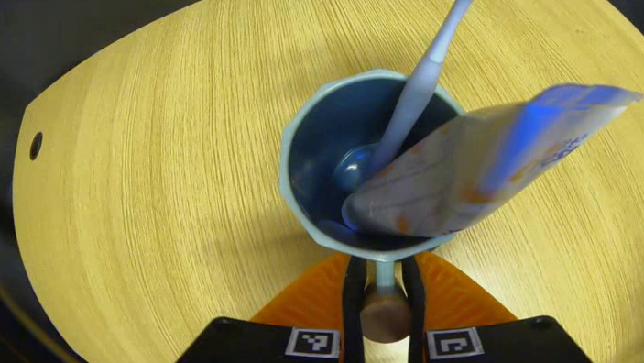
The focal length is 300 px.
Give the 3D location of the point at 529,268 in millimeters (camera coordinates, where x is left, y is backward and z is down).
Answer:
(-168, -197, 95)

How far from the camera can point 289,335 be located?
0.076m

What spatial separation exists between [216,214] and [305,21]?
274 mm

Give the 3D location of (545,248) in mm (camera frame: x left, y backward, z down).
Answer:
(-187, -197, 78)

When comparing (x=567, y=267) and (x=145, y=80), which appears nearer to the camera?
(x=567, y=267)

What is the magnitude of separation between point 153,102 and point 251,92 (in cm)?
15.0

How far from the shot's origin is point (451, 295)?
0.314 ft

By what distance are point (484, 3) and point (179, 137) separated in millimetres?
432

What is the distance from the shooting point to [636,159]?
190 mm

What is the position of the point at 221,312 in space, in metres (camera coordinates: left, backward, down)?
(0.101, -0.242, 0.142)

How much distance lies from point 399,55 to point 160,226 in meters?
0.331

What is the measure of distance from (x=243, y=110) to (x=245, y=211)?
4.67 inches

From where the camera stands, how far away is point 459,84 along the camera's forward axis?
24.9 centimetres

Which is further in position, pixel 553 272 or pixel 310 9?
pixel 310 9

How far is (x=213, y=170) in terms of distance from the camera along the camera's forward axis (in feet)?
0.929

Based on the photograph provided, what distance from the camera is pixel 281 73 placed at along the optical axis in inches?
11.84

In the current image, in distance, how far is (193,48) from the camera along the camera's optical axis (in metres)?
0.341

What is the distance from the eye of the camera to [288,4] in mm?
331

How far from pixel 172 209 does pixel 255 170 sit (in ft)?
0.347

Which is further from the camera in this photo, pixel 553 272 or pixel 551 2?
pixel 551 2

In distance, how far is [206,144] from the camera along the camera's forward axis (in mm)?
293
